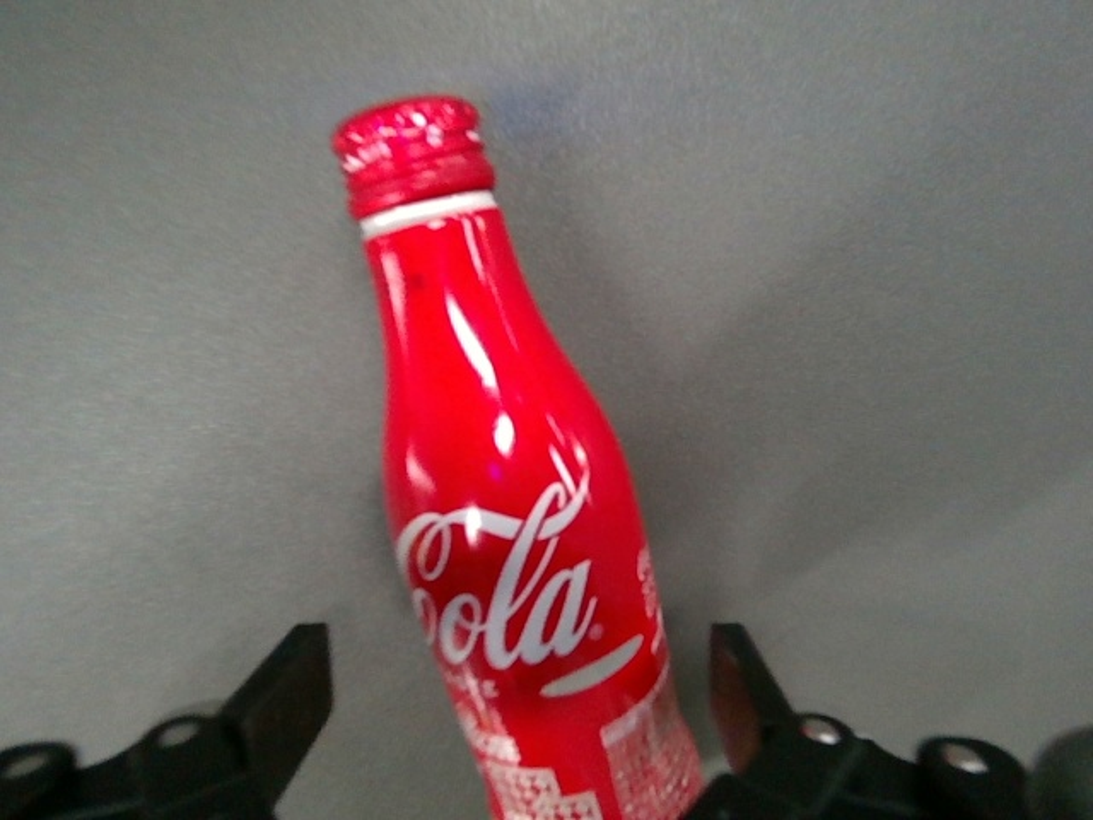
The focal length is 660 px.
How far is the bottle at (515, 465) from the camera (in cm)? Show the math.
Actual size ≈ 4.8 cm
Edges: (387, 496), (616, 441)
Size in the image = sqrt((616 - 387)^2 + (496 - 441)^2) = 236 px
Distance = focal length * actual size / size in the image = 660 * 4.8 / 236 = 13.4 cm
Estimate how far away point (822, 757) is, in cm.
9.0
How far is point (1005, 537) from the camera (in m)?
0.173
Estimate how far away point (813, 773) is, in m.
0.086
